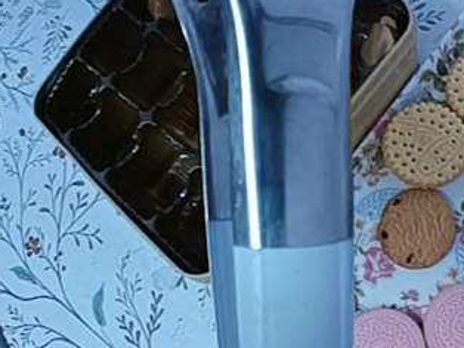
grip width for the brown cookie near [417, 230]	1.6 inches
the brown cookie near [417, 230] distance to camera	10.1 inches
